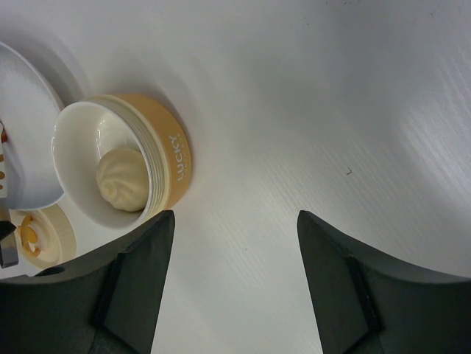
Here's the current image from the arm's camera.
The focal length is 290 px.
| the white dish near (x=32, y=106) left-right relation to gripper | left |
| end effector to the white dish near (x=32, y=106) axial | 18.4 centimeters |
